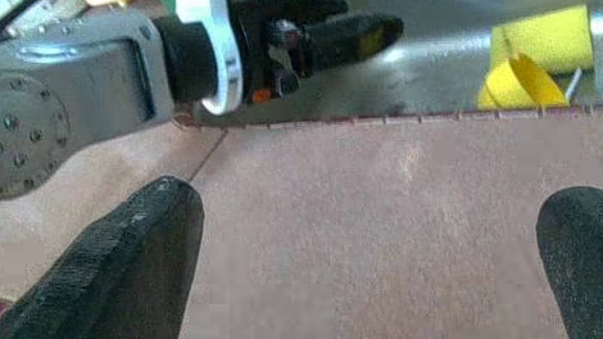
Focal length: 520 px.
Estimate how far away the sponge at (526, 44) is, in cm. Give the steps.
Real span ≈ 9.2 cm
Opposite edges: (492, 49), (591, 36)
Span in pixels = sqrt((591 - 492)^2 + (49 - 36)^2) = 100 px
Distance = focal length * real span / span in pixels = 520 * 9.2 / 100 = 47.8 cm
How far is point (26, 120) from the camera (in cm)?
20.4
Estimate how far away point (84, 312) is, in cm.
6.0
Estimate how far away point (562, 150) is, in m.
0.212
